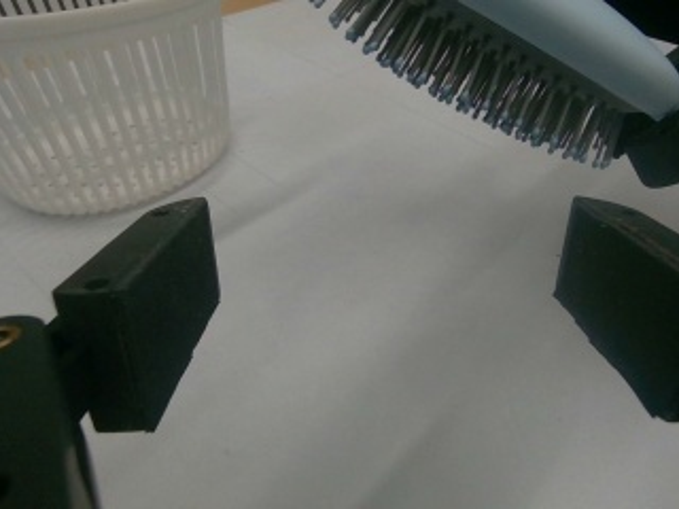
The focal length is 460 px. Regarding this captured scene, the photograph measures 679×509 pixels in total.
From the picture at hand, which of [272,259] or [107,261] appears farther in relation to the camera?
[272,259]

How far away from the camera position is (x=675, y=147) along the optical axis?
0.146 m

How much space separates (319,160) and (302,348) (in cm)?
13.1

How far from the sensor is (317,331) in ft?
0.632

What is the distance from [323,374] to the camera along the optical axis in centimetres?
17.9

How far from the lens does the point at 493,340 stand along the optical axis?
19.2cm

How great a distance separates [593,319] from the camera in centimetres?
9.3

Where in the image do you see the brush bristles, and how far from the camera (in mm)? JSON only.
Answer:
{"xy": [489, 73], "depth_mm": 140}

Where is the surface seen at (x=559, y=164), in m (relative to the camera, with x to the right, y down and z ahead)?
(0.140, -0.058, 0.285)

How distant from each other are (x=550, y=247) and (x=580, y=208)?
150 mm

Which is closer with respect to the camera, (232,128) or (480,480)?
(480,480)

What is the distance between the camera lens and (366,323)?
0.196m

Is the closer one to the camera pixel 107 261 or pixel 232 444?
pixel 107 261

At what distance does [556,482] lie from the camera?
152 millimetres

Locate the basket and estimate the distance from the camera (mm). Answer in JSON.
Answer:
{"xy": [75, 104], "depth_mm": 192}

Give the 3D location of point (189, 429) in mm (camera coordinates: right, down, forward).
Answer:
(-52, 61, 163)

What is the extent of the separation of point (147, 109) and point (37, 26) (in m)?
0.051

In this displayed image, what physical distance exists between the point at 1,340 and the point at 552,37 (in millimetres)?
140

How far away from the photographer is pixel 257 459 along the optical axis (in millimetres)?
156
